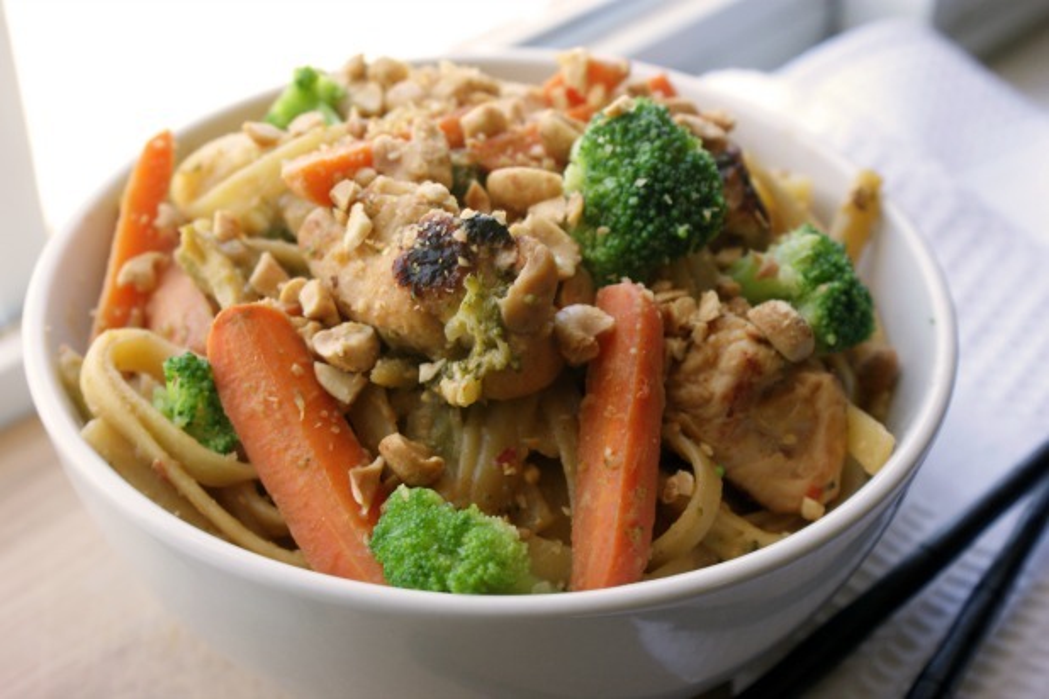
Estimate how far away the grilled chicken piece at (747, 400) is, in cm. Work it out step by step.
Endpoints: (672, 373), (837, 496)
True span ≈ 3.6 cm
Span in pixels = √((837 - 672)² + (496 - 373)²) = 206 px
Focal length ≈ 1740 px
Depth = focal length · true span / span in pixels = 1740 · 3.6 / 206 = 30.4 cm
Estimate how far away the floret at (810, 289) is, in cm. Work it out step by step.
Endpoints: (782, 235), (846, 349)
True span ≈ 2.4 cm
Span in pixels = √((846 - 782)² + (349 - 235)²) = 131 px
Depth = focal length · true span / span in pixels = 1740 · 2.4 / 131 = 31.9 cm
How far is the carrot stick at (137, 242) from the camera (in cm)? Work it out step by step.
Endpoints: (167, 130), (121, 326)
True span ≈ 4.0 cm
Span in pixels = √((167 - 121)² + (326 - 130)²) = 201 px
Depth = focal length · true span / span in pixels = 1740 · 4.0 / 201 = 34.6 cm
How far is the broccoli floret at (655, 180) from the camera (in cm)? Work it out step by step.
Endpoints: (645, 97), (645, 283)
True span ≈ 3.4 cm
Span in pixels = 283 - 97 = 186 px
Depth = focal length · true span / span in pixels = 1740 · 3.4 / 186 = 31.8 cm
